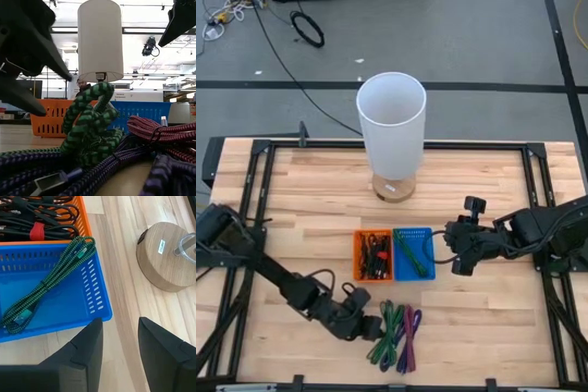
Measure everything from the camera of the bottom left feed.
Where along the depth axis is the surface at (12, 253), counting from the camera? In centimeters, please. It's 24.7 cm away.
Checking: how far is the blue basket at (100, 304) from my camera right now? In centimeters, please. I'd say 26.8 cm.
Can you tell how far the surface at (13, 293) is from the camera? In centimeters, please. Roughly 27.7 cm from the viewpoint.
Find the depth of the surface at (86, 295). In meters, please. Depth: 0.302 m.
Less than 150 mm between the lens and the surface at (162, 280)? no
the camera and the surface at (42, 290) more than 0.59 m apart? no
